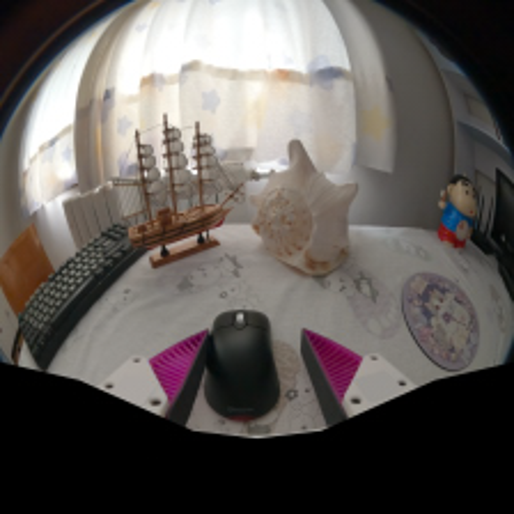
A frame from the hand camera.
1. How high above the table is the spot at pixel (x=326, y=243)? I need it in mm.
45 mm.
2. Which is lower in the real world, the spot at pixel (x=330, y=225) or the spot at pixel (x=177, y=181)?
The spot at pixel (x=330, y=225).
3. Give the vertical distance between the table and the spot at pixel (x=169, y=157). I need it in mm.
171 mm.
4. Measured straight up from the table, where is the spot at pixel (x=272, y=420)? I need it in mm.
0 mm.
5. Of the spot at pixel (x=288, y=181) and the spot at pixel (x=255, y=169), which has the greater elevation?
The spot at pixel (x=288, y=181).
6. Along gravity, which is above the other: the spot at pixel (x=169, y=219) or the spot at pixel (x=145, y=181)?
The spot at pixel (x=145, y=181).
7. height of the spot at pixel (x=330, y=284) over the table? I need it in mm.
0 mm.
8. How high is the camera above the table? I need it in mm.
190 mm.
